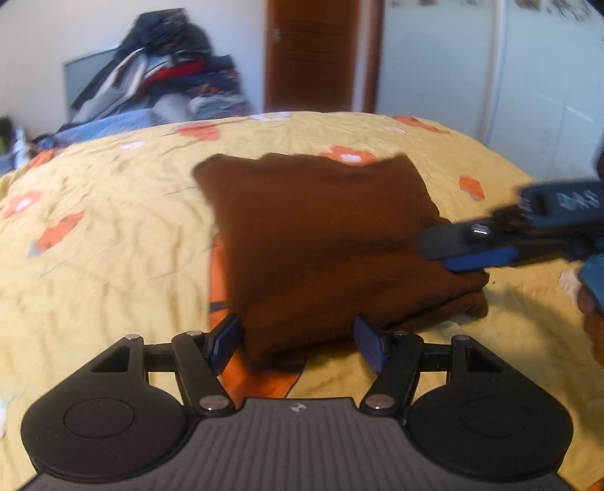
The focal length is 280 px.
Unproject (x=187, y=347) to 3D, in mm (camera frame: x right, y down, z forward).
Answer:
(-39, 33, 89)

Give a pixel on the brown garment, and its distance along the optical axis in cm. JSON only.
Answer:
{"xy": [321, 242], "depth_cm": 18.3}

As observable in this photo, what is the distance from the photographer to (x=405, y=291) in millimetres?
169

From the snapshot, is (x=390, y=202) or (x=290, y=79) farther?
(x=290, y=79)

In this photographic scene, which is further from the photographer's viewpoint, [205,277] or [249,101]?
[249,101]

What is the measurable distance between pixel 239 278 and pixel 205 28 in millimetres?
2433

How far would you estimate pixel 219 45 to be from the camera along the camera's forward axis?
5.881 ft

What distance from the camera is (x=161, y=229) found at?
26.0 centimetres

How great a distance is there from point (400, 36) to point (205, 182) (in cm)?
142.4

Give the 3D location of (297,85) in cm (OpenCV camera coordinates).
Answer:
(-0.3, -149.3, 223.9)

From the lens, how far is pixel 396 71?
1.20 metres

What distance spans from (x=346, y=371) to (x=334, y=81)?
276.2cm

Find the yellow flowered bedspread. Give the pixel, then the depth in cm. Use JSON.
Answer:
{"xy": [113, 234], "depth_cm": 24.9}

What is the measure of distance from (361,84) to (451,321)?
2733mm

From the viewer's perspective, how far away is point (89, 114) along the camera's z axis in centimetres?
132.8

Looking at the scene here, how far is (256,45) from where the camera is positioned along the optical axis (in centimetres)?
190.5

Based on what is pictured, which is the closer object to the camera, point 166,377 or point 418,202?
point 166,377

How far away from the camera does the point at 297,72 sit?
2158mm

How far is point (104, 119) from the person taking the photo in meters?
0.72
